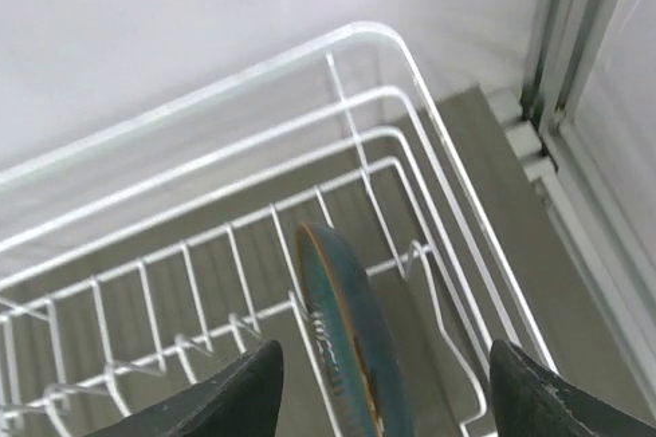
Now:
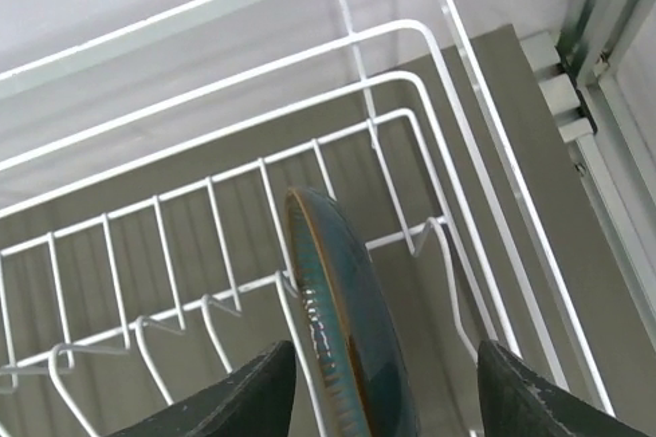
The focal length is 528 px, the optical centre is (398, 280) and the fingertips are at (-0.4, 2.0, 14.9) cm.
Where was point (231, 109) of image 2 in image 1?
[245, 166]
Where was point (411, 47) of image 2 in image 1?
[393, 108]
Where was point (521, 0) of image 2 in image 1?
[485, 65]
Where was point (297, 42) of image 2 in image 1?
[298, 110]
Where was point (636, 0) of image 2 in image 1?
[578, 60]
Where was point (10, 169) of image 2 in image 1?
[62, 225]
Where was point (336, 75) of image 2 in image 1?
[332, 134]
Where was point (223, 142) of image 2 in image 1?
[239, 193]
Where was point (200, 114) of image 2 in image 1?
[218, 172]
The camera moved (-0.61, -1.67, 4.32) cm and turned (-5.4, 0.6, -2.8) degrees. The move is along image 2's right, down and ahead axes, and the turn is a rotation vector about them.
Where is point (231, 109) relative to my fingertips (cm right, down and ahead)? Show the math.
Same point in image 1: (245, 166)
Lens distortion: small, but the point shifts too little to triangulate reliably
Depth by eye ~ 26.4 cm
Right of the camera ~ -8.4 cm
Down from the camera ~ -8.7 cm
From the fingertips = (right, down, depth) - fingertips = (-8.4, -8.7, 26.4) - (-0.4, 2.0, 14.9) = (-8.0, -10.7, 11.5) cm
Between the fingers? no
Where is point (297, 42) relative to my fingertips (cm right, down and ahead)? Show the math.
Same point in image 1: (298, 110)
Lens distortion: small
Corrected for the turn = (298, 110) rotated by (5.4, -0.6, 2.8) degrees = (299, 48)
Shift in y = 48 - 42 = 6 px, too small to triangulate
Depth by eye ~ 23.0 cm
Right of the camera ~ -4.5 cm
Down from the camera ~ -10.5 cm
From the fingertips = (right, down, depth) - fingertips = (-4.5, -10.5, 23.0) - (-0.4, 2.0, 14.9) = (-4.1, -12.5, 8.1) cm
Between the fingers? no
